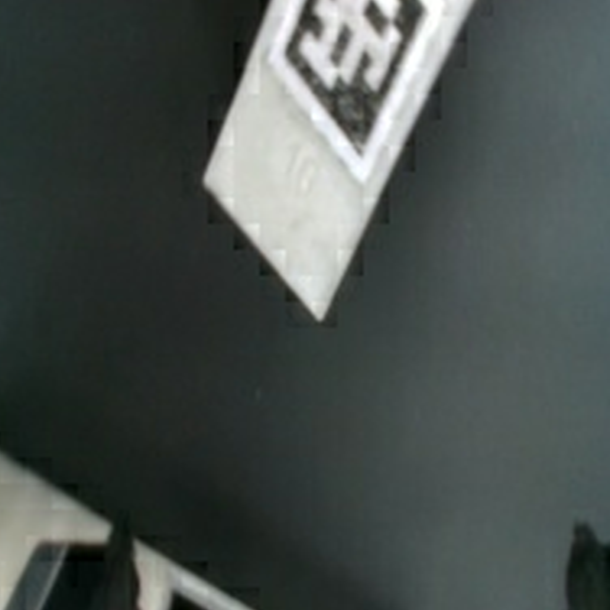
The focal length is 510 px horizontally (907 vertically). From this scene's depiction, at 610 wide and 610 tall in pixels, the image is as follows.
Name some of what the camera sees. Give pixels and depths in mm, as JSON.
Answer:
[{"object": "leg", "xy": [335, 108], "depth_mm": 101}]

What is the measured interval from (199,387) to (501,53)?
0.314ft

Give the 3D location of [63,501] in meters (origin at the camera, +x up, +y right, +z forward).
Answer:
(-0.033, -0.073, 0.157)

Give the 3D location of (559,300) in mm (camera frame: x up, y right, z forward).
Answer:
(1, 71, 141)

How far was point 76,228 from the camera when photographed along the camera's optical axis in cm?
13.9

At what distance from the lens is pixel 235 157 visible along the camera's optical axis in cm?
10.3

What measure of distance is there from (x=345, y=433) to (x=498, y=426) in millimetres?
45

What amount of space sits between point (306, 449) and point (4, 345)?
0.285 feet

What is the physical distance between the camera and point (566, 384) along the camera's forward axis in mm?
147

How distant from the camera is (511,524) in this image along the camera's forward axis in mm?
158

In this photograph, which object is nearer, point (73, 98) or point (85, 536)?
point (73, 98)

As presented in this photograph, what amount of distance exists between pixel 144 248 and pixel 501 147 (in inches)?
3.77

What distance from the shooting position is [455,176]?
0.439 ft

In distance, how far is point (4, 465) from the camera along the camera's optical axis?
0.154 m

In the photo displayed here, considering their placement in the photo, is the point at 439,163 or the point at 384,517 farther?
the point at 384,517

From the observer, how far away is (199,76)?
12.9cm

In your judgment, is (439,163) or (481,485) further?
(481,485)

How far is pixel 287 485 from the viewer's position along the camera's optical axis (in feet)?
0.512
